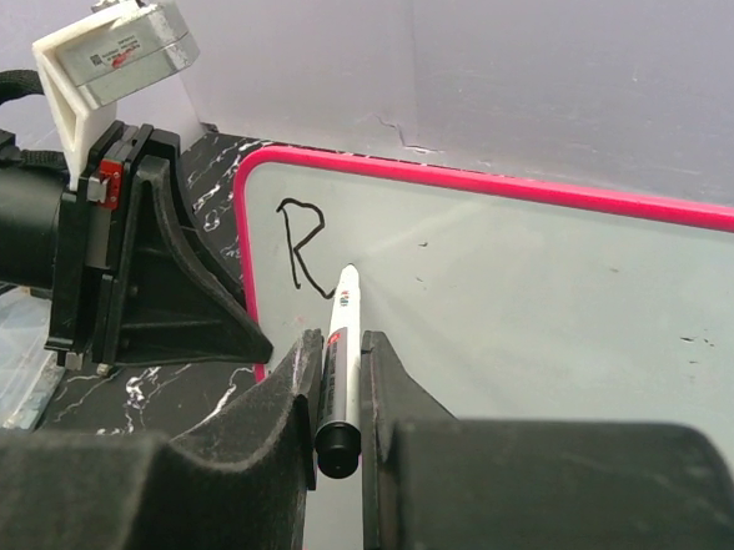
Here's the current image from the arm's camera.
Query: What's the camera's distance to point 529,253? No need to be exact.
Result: 21 cm
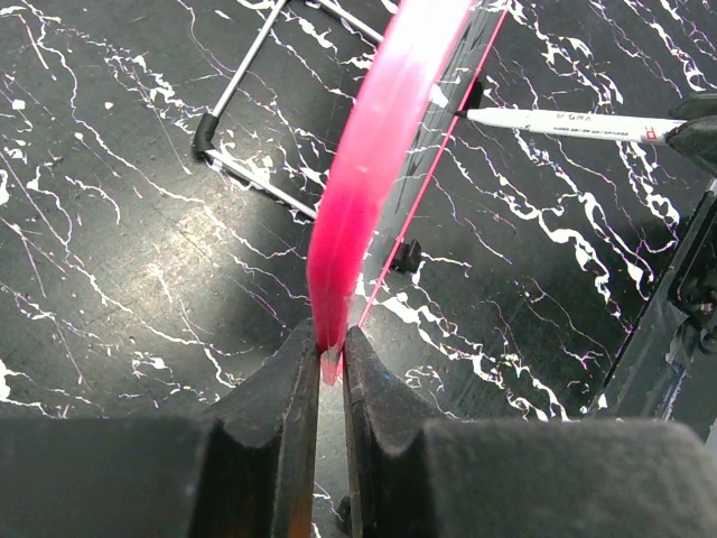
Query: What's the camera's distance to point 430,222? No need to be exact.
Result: 37 cm
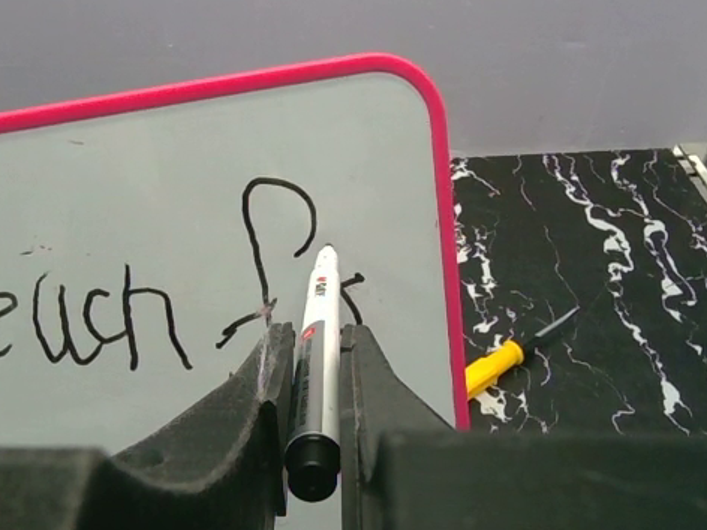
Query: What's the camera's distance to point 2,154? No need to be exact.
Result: 21 cm
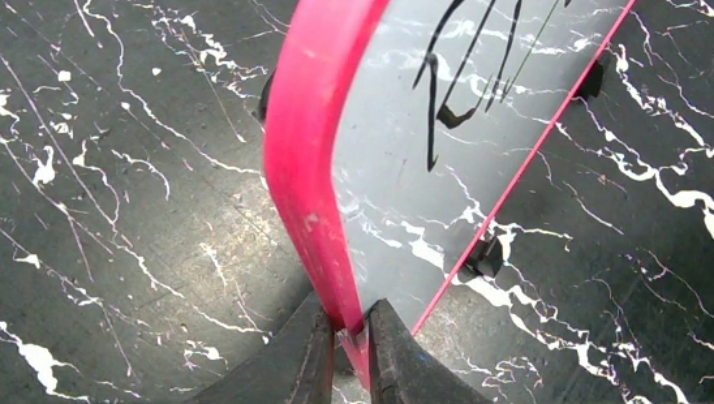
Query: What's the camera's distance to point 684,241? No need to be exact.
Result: 38 cm
